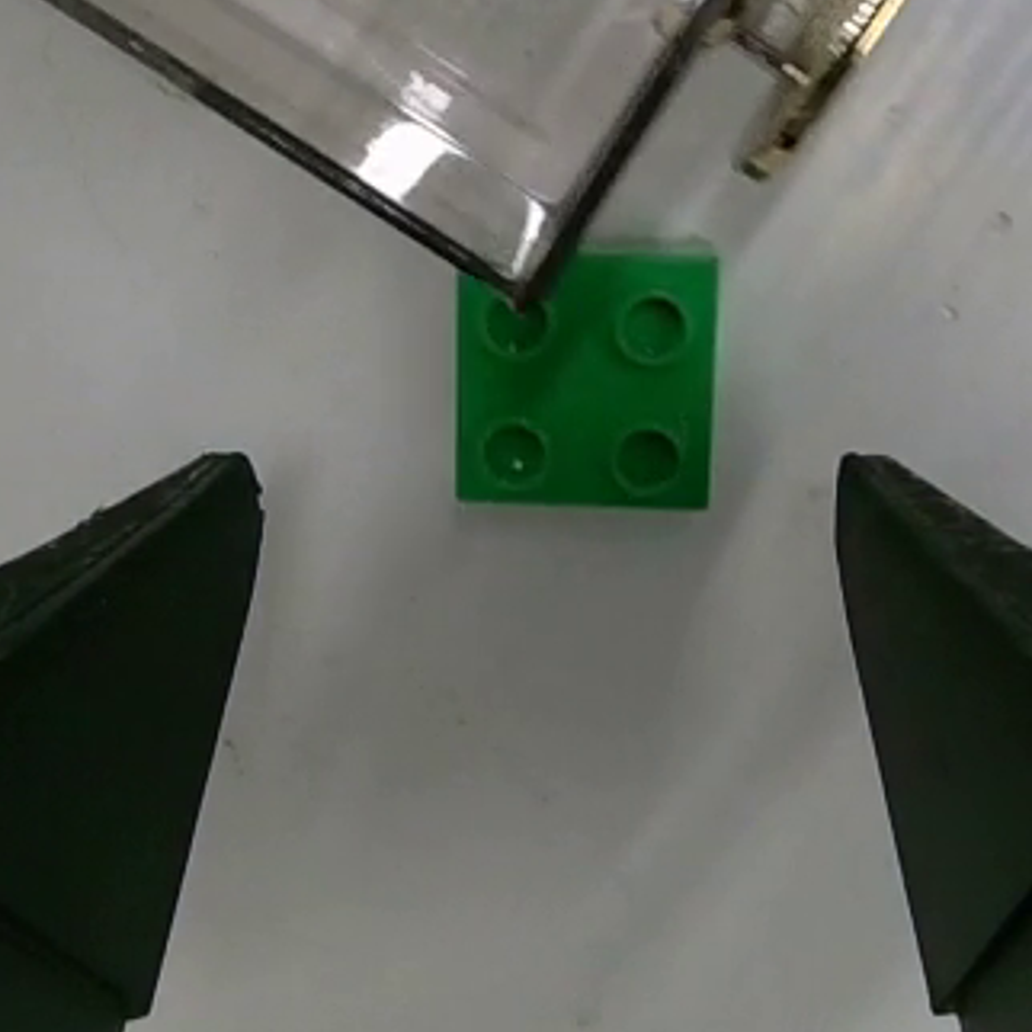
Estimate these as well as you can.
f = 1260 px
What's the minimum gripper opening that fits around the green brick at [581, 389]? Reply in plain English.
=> The span of the green brick at [581, 389] from edge to edge is 30 mm.
